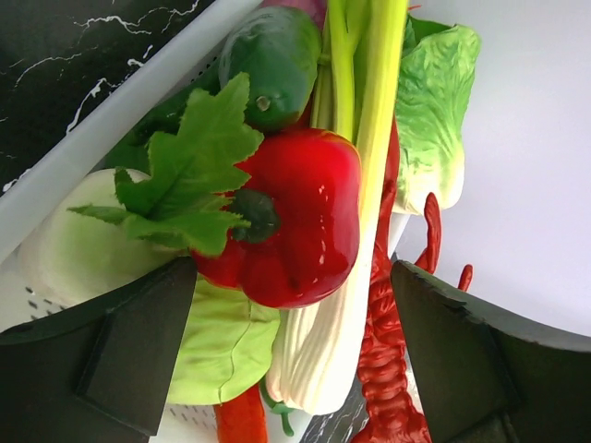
Q: How far back from the lens is the spot at pixel (259, 227)?
A. 0.080 m
B. 0.148 m
A: B
Q: Which one's further back, the spot at pixel (223, 388) or the spot at pixel (379, 327)?
A. the spot at pixel (223, 388)
B. the spot at pixel (379, 327)
A: B
Q: Which is closer: the spot at pixel (157, 377), the spot at pixel (473, 230)?
A. the spot at pixel (473, 230)
B. the spot at pixel (157, 377)
A: B
Q: For this photo, is the spot at pixel (198, 372) or the spot at pixel (326, 417) closer to the camera?
A. the spot at pixel (198, 372)
B. the spot at pixel (326, 417)
A: A
Q: need distance the spot at pixel (326, 417) to the spot at pixel (198, 372)
A. 0.436 m
B. 0.156 m
C. 0.261 m
D. 0.093 m
A: A
Q: Could you tell me how far apart the spot at pixel (473, 230) and the spot at pixel (223, 388) really are?
A. 0.222 m
B. 0.424 m
A: B
